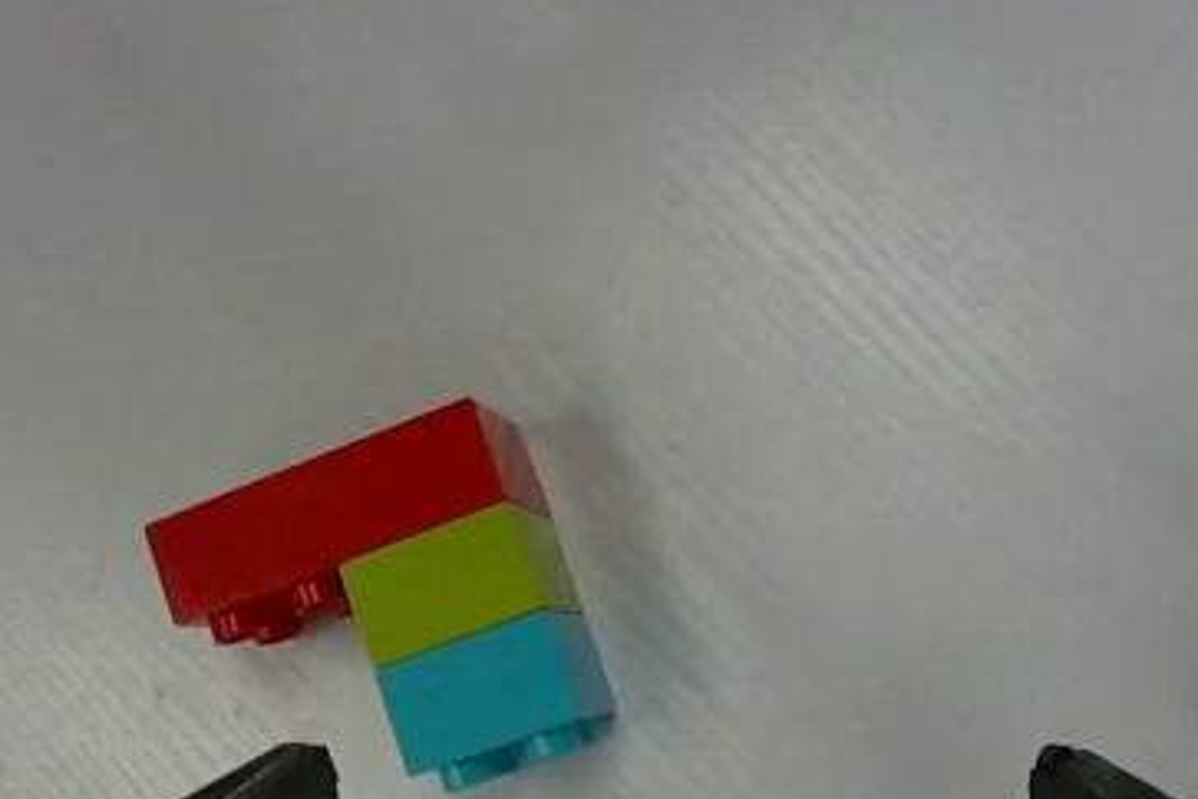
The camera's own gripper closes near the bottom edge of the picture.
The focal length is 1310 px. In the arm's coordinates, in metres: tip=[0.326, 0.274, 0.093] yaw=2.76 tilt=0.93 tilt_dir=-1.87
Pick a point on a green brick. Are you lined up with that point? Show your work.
Green brick: pixel (493, 566)
Where the gripper would land, going straight down: (745, 740)
Gap right in the picture: about -0.039 m
Gap up in the picture: about 0.030 m
Picture right, in the arm's axes = (cos(yaw), sin(yaw)) = (cos(2.76), sin(2.76)) = (-0.928, 0.372)
Picture up, in the arm's axes = (-sin(yaw), cos(yaw)) = (-0.372, -0.928)
Move = gap right * picture right + gap up * picture up = -0.039 * (-0.928, 0.372) + 0.030 * (-0.372, -0.928) = (0.025, -0.042) m
Goal = tip + move = (0.326, 0.274) + (0.025, -0.042) = (0.351, 0.232) m
Distance to move = sqrt(0.025^2 + (-0.042)^2) = 0.049 m
Lined up (within 0.02 m)? 0.049 >= 0.02, so no
